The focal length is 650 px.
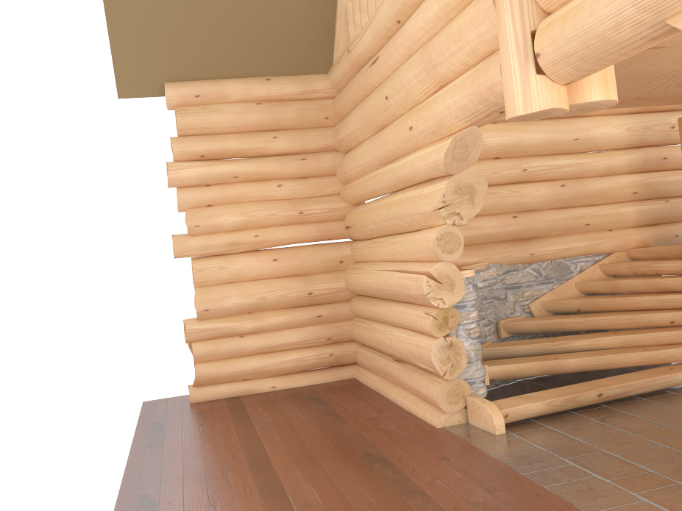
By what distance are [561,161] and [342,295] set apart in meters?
3.45

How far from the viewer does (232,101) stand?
9.03 m

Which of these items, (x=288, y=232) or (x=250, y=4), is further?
(x=288, y=232)

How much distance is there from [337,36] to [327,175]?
192 cm

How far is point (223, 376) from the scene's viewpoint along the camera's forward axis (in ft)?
29.3

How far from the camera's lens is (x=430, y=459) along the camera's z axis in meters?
5.54

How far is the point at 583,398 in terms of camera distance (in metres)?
6.41

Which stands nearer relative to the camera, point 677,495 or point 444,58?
point 677,495

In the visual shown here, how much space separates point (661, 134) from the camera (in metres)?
8.45

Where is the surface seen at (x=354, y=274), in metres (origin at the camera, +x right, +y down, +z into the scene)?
(0.18, 0.26, 8.79)

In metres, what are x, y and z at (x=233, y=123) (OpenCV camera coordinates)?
(-1.48, -1.81, 8.97)

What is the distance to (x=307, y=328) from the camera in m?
9.29

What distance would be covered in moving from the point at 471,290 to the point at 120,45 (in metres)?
5.47

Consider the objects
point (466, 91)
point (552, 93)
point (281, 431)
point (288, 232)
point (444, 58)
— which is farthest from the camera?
point (288, 232)

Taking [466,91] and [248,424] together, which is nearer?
[466,91]

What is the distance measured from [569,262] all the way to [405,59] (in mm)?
3501

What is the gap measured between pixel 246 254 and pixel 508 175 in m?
3.71

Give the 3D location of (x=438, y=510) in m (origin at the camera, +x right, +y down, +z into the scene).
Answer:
(0.67, 1.75, 4.48)

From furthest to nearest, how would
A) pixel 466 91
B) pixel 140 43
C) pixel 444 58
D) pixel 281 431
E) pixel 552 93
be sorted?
1. pixel 140 43
2. pixel 281 431
3. pixel 444 58
4. pixel 466 91
5. pixel 552 93

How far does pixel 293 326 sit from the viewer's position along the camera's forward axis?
9.22 m

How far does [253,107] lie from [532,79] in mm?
5500

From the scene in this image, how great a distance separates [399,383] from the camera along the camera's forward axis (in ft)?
25.1

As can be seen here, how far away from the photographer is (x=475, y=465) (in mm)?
5294
